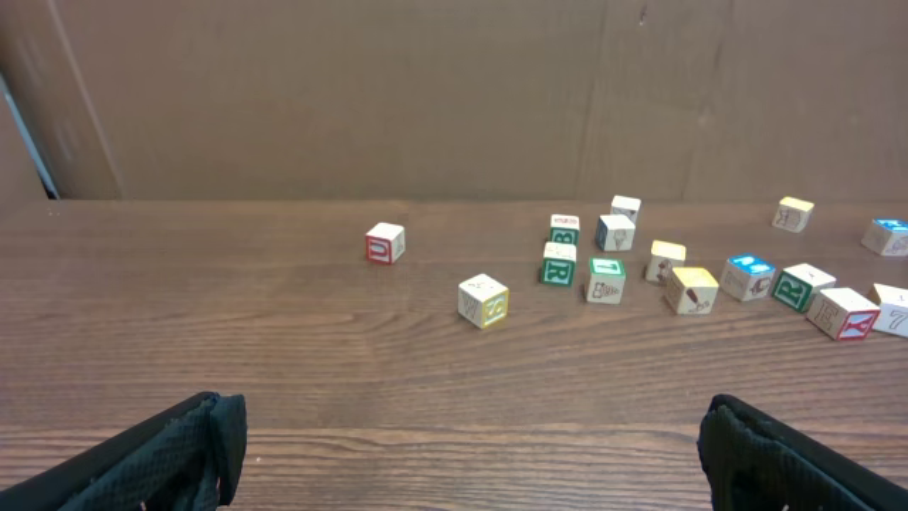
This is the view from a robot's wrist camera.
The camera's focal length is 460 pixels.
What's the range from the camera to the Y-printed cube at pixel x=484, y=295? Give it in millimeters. The range from the camera to the Y-printed cube at pixel x=484, y=295 is 378 mm.
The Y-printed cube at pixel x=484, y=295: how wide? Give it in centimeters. The physical width of the Y-printed cube at pixel x=484, y=295 comes out to 4.8 cm.
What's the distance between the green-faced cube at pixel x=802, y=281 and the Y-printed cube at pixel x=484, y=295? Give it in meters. The distance of the green-faced cube at pixel x=802, y=281 from the Y-printed cube at pixel x=484, y=295 is about 0.283 m.
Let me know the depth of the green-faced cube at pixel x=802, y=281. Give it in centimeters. The z-distance from the camera to the green-faced cube at pixel x=802, y=281 is 40.2 cm.
